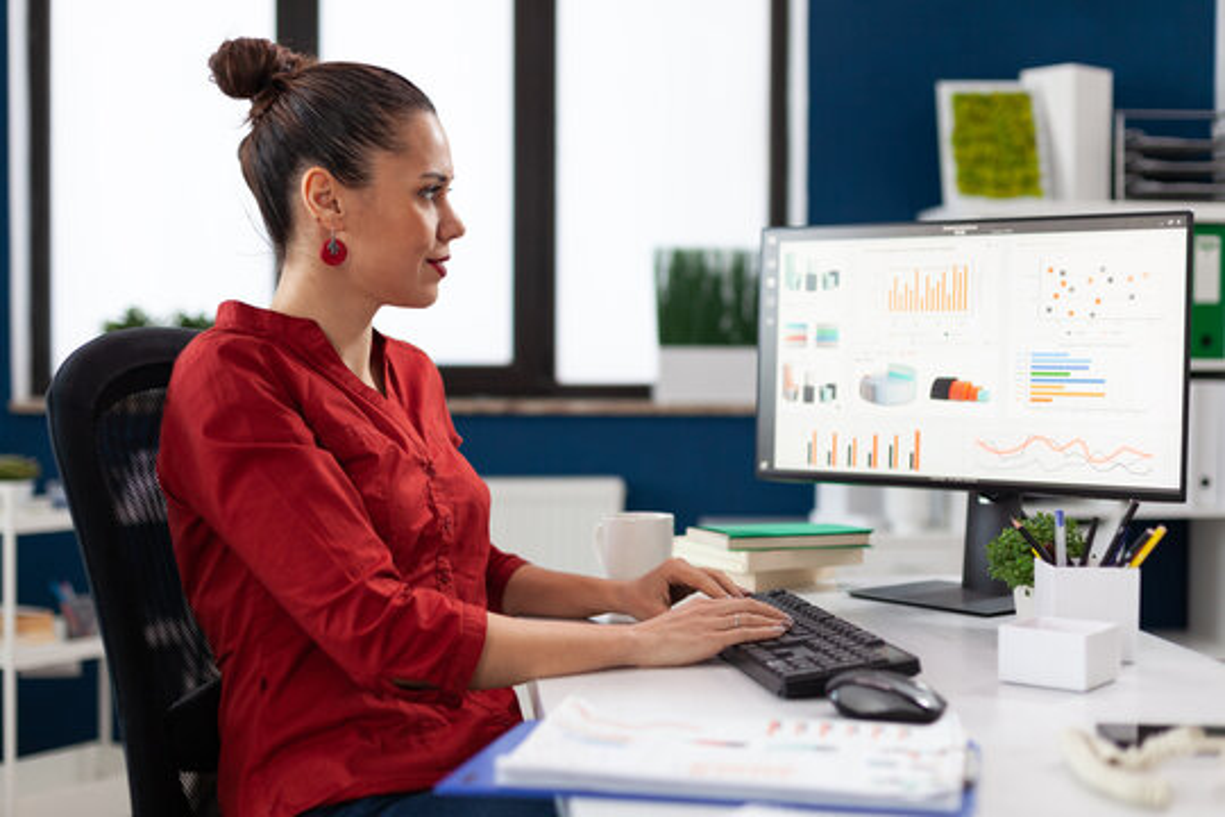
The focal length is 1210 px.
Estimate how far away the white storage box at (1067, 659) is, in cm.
110.9
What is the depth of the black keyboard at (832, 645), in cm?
111.9
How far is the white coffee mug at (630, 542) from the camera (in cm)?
151.9
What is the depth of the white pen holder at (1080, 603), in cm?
119.9
